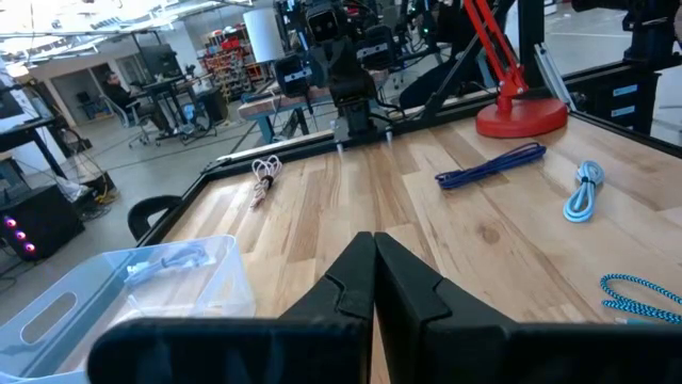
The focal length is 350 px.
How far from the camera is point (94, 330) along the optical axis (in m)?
0.380

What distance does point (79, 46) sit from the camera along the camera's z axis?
4299mm

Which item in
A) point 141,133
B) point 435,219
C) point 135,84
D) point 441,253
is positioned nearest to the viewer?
point 441,253

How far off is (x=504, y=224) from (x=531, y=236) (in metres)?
0.033

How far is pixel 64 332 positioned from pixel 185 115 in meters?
5.584

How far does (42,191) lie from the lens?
2945 millimetres

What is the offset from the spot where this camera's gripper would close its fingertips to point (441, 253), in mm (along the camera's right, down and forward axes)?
(95, 43, 257)

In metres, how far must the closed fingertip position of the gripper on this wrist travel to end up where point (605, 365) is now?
0.076

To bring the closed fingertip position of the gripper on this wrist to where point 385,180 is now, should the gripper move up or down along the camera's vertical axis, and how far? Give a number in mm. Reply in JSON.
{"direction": "up", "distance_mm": 42}

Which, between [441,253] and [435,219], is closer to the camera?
[441,253]

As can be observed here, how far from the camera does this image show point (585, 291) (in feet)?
0.914

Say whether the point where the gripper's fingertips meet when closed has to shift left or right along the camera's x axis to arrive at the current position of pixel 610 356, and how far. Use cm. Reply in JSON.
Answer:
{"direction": "right", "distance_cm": 1.8}

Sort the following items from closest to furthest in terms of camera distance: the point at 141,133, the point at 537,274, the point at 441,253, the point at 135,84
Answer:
the point at 537,274, the point at 441,253, the point at 135,84, the point at 141,133

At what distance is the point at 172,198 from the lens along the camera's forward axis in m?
0.647

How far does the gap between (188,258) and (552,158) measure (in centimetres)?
49.6

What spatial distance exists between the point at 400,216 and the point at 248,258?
20.8 cm

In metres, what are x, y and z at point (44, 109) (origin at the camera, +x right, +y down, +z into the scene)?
(-3.178, -0.909, 3.623)

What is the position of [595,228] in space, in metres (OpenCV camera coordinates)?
(0.252, 0.034, 0.341)

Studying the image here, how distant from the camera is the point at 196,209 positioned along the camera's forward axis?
66.0cm

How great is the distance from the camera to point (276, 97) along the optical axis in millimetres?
1757

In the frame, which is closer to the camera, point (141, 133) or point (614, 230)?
point (614, 230)

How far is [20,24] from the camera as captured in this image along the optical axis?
3.877 metres

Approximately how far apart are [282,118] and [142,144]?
398.9 cm

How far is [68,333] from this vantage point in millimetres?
352

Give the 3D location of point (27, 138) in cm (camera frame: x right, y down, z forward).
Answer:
(-315.5, -56.6, 340.4)

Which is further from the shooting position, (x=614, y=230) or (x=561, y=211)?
(x=561, y=211)

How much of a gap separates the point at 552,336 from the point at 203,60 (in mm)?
5815
